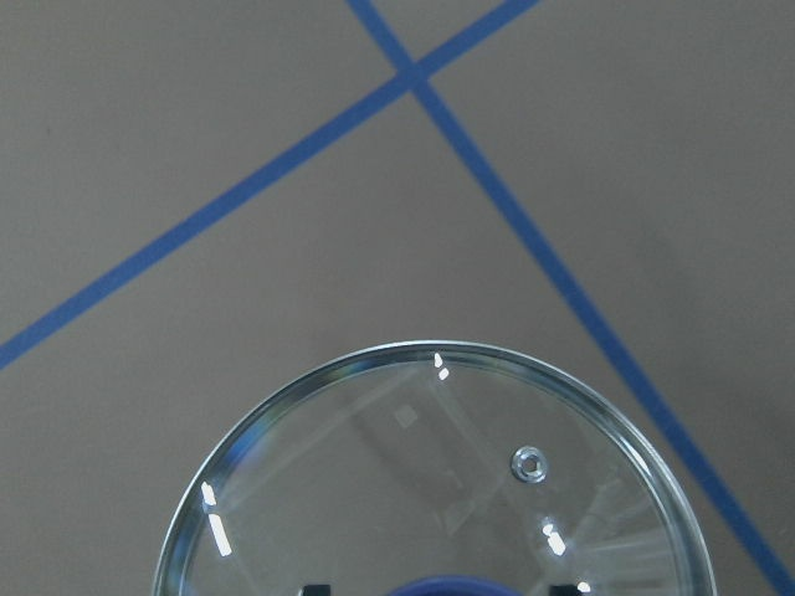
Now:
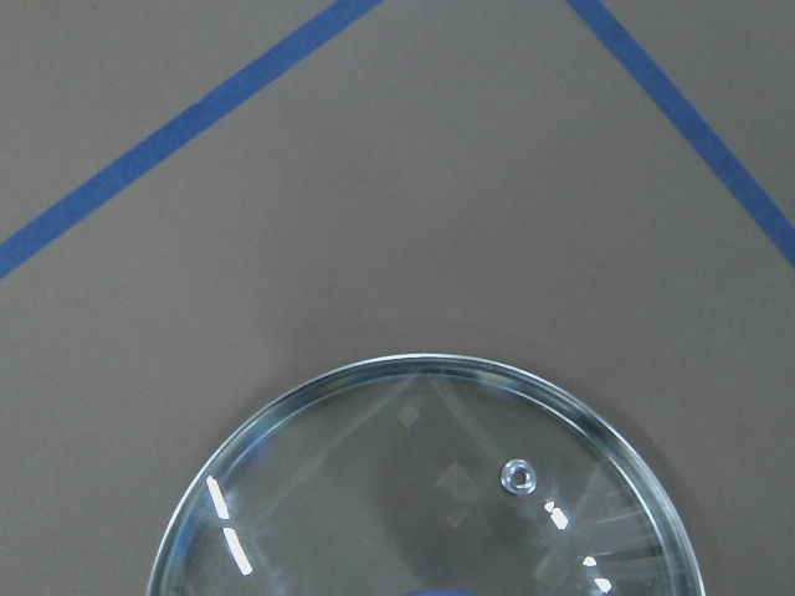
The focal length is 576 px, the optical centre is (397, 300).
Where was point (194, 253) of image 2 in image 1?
[185, 313]
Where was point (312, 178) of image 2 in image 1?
[272, 261]
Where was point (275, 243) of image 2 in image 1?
[243, 309]
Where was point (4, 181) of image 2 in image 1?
[53, 253]
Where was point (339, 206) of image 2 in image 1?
[291, 283]
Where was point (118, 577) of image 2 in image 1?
[125, 537]
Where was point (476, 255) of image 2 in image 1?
[390, 325]
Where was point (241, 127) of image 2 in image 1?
[222, 220]
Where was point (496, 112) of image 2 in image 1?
[413, 216]
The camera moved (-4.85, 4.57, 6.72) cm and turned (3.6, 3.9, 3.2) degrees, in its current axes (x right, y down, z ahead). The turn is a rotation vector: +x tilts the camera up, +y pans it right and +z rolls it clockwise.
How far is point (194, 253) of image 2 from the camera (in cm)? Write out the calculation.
In image 1: (185, 313)
Lens distortion: small
With the camera's turn undone = (185, 313) rotated by (-3.6, -3.9, -3.2) degrees = (140, 364)
Disparity in y = 364 - 253 = 111 px
Pixels from centre = 364 - 300 = 64 px
Depth = (focal length × move down - pixels from centre × move ahead) / disparity = (576 × 4.57 - 64 × 6.72) / 111 = (2632.32 - 430.08) / 111 = 2202.24 / 111 = 19.8 cm
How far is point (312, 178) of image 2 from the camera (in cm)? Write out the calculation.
In image 1: (272, 261)
Lens distortion: small
With the camera's turn undone = (272, 261) rotated by (-3.6, -3.9, -3.2) degrees = (230, 305)
Disparity in y = 305 - 178 = 127 px
Pixels from centre = 305 - 300 = 5 px
Depth = (focal length × move down - pixels from centre × move ahead) / disparity = (576 × 4.57 - 5 × 6.72) / 127 = (2632.32 - 33.6) / 127 = 2598.72 / 127 = 20.5 cm
